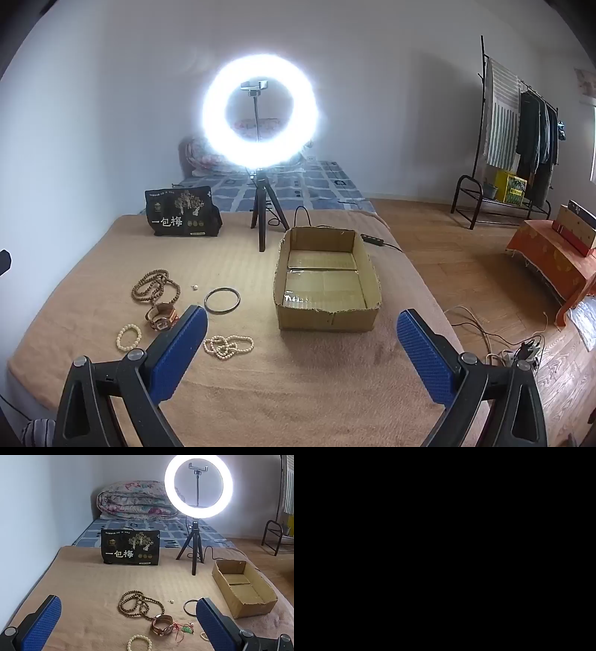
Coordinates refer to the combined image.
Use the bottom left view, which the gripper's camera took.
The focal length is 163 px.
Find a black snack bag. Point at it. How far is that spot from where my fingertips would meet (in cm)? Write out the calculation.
Where the fingertips would meet: at (126, 593), depth ~ 13.1 cm
Black snack bag: at (131, 547), depth ~ 65.1 cm
Ahead = object depth - fingertip depth = 65.1 - 13.1 = 52.0 cm
Right of the fingertips ~ 1.8 cm
Down from the fingertips ~ -5.0 cm
Distance = sqrt(ahead**2 + right**2 + down**2) = sqrt(52.0**2 + 1.8**2 + (-5.0)**2) = 52.3 cm
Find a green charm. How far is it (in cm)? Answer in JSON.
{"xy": [184, 629], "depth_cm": 36.6}
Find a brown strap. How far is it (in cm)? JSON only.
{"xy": [162, 625], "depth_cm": 38.6}
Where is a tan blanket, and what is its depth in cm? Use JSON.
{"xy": [84, 584], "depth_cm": 54.7}
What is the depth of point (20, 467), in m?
0.40
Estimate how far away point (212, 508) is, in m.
0.53
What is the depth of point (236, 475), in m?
1.52
